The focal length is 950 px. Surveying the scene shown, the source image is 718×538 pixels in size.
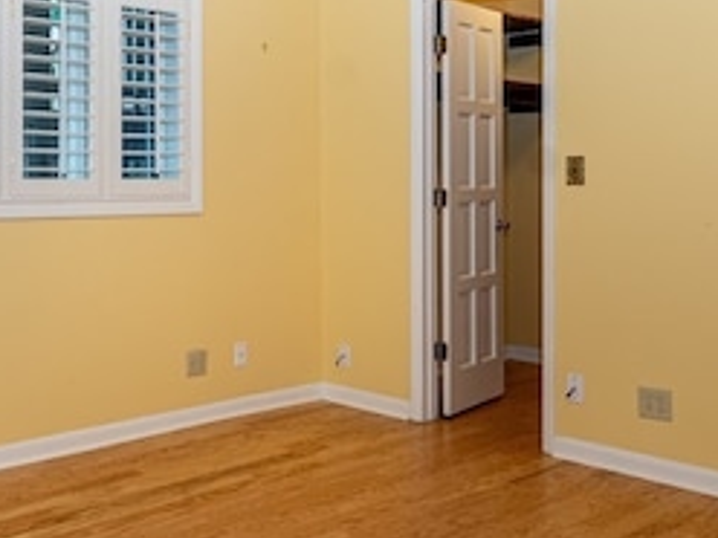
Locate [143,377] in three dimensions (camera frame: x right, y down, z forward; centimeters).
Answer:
(-100, 50, 439)

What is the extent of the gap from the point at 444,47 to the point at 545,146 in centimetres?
78

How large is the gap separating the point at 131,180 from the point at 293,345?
1.38m

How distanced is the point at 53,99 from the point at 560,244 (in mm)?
2264

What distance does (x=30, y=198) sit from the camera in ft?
12.6

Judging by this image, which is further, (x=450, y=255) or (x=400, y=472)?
(x=450, y=255)

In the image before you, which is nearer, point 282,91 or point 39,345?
point 39,345

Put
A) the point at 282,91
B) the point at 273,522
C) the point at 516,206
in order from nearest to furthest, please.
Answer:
the point at 273,522, the point at 282,91, the point at 516,206

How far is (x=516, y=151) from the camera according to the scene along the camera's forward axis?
6.64m

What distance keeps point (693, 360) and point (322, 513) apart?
1573mm

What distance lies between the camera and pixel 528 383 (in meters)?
5.94

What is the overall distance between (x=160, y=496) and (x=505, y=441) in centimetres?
172

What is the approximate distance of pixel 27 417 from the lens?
392 centimetres

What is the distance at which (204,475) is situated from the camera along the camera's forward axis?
3934 millimetres

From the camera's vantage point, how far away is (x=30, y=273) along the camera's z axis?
3.87 m

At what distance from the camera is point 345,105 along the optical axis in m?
5.06

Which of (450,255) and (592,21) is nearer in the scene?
(592,21)

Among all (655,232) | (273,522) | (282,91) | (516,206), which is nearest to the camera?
(273,522)

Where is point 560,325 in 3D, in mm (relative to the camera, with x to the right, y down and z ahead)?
(824, 220, 4399)

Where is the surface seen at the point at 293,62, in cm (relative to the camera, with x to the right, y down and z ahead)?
(-35, -110, 500)

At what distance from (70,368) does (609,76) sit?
259 cm

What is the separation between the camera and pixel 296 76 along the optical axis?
5020mm

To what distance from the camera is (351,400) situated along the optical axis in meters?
5.20
